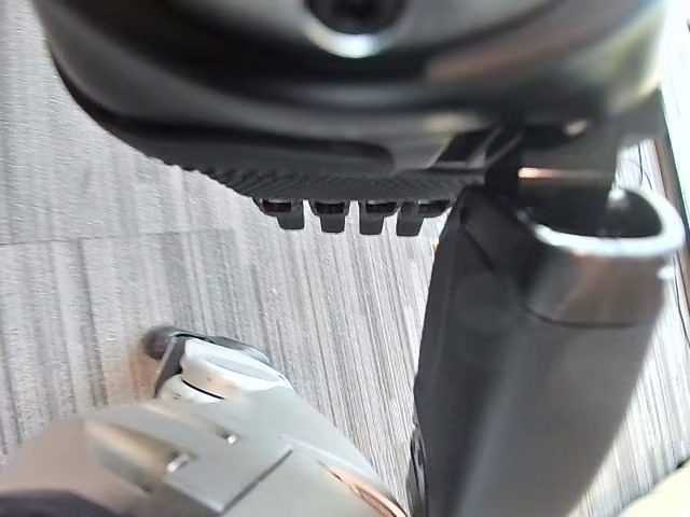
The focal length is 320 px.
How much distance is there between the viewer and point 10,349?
0.438 meters

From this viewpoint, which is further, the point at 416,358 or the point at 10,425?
the point at 416,358

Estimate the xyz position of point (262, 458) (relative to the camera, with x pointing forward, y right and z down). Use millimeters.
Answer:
(132, -39, 75)

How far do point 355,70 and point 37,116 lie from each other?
2.263 ft

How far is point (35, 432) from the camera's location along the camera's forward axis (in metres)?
0.439

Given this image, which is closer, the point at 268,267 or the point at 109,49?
the point at 109,49

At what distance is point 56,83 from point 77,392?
477mm

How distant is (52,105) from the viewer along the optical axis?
483 mm

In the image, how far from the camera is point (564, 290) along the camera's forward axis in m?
0.039

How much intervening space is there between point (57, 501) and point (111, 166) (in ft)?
1.852

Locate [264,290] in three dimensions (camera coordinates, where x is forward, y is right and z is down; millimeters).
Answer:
(583, -170, 25)

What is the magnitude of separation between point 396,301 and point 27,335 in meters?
0.605

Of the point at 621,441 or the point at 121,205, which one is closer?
the point at 121,205

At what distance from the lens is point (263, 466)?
126 millimetres

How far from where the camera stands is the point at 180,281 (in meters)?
0.530

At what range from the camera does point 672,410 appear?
1.095m

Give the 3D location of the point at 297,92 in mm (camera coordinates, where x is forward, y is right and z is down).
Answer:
(43, -8, -25)

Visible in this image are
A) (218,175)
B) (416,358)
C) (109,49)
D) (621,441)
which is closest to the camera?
(109,49)

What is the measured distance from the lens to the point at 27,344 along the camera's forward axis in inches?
17.59

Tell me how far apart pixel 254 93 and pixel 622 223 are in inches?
2.21

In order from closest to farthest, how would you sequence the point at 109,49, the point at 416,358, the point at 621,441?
the point at 109,49 < the point at 416,358 < the point at 621,441

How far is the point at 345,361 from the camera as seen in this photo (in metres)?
0.633

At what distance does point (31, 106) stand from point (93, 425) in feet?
2.027
